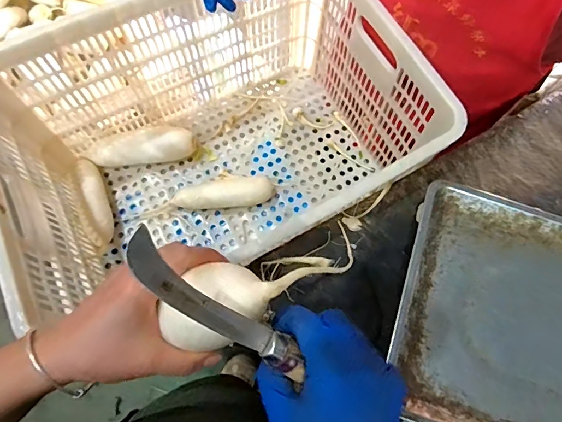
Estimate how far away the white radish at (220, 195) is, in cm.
78.1
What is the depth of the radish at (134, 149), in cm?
79.2
